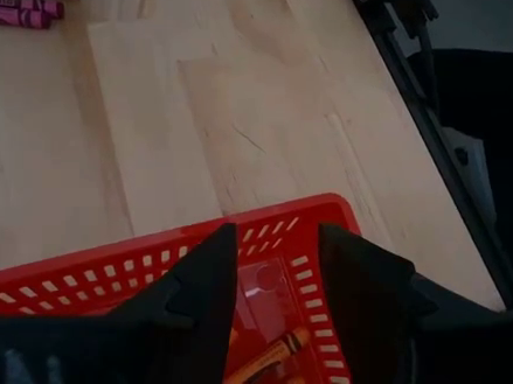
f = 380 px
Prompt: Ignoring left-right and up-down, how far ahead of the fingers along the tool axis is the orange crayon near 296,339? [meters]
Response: 0.051 m

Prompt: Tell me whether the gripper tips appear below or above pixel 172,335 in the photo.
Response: above

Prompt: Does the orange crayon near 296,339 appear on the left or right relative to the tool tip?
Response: right

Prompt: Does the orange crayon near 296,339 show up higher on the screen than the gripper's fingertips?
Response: no

